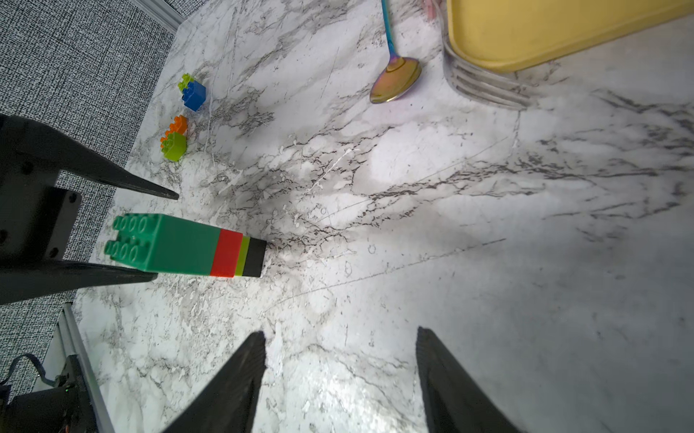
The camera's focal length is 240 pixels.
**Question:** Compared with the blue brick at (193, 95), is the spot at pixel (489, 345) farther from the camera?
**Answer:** no

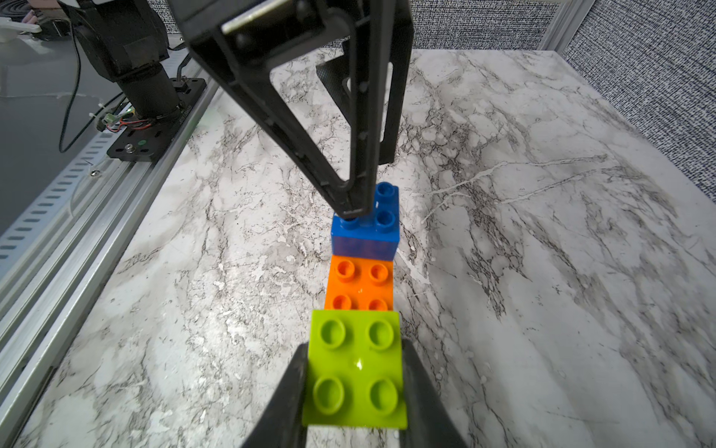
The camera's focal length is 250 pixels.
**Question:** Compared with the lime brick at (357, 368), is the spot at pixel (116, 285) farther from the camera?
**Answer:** yes

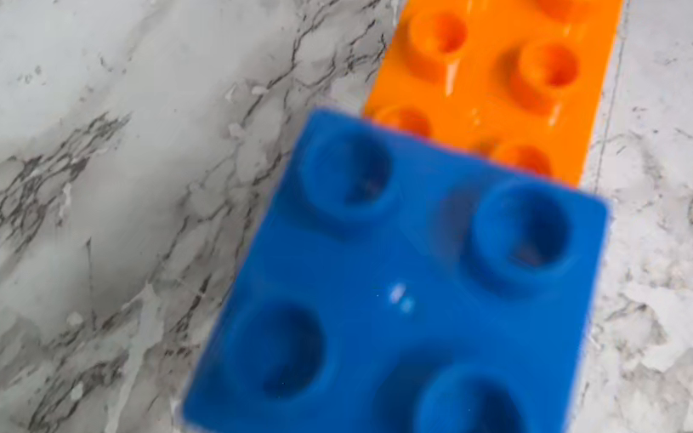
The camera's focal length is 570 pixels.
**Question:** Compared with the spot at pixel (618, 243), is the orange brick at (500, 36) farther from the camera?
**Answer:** no

